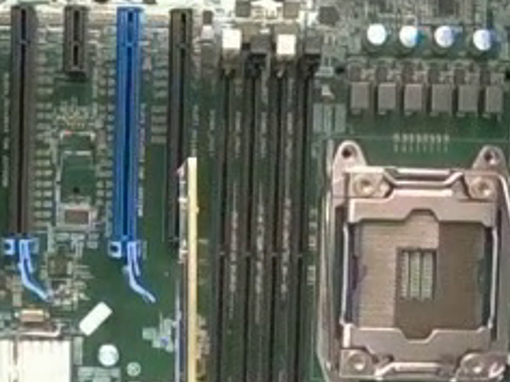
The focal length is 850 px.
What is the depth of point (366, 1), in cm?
33.2
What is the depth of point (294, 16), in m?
0.331
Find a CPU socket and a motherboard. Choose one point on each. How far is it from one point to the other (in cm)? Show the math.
CPU socket: pixel (415, 309), depth ≈ 33.4 cm
Motherboard: pixel (310, 249), depth ≈ 33.5 cm
Offset across the image ≈ 4.8 cm
Depth offset = 33.5 − 33.4 = 0.1 cm
Straight-line distance = √(offset across the image² + depth offset²) = √(4.8² + 0.1²) = 4.8 cm
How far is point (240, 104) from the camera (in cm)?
33.2
